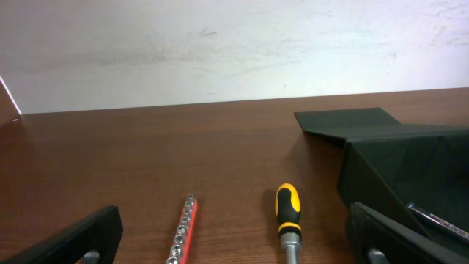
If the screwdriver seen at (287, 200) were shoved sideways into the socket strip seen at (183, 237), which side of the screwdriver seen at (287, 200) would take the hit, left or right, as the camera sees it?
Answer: Left.
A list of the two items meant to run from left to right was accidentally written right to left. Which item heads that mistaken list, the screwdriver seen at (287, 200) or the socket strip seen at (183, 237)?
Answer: The screwdriver.
